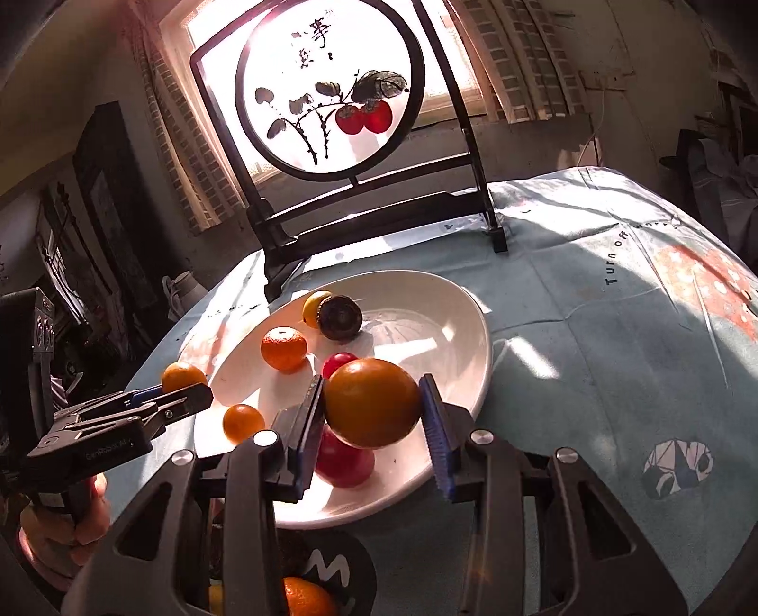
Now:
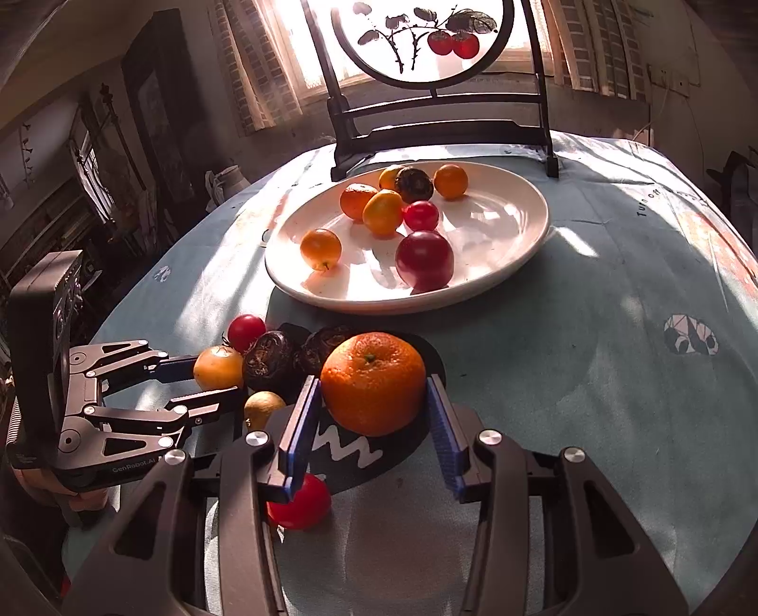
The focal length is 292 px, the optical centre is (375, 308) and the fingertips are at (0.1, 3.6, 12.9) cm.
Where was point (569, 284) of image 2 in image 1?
[524, 432]
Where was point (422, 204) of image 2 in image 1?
[340, 358]
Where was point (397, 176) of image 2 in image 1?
[318, 310]
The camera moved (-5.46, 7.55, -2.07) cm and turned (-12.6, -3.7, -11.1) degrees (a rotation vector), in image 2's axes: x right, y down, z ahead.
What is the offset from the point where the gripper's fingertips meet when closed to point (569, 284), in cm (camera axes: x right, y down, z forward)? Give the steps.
Match in image 1: (524, 432)
Lens distortion: too large to triangulate
Depth ≈ 17.6 cm
Right of the camera ≈ 13.9 cm
Down from the camera ≈ -1.8 cm
Offset = (right, down, depth) − fingertips = (13.9, -1.8, 17.6) − (0.1, 3.6, 12.9) = (13.8, -5.4, 4.7) cm
If I closed now, would that point be between the fingertips? no
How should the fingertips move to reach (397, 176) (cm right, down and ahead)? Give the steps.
Match in image 1: (318, 310)
Lens distortion: too large to triangulate
Depth ≈ 28.6 cm
Right of the camera ≈ 2.4 cm
Down from the camera ≈ -14.1 cm
Offset = (right, down, depth) − fingertips = (2.4, -14.1, 28.6) − (0.1, 3.6, 12.9) = (2.3, -17.7, 15.7) cm
If I closed now, would that point be between the fingertips? no
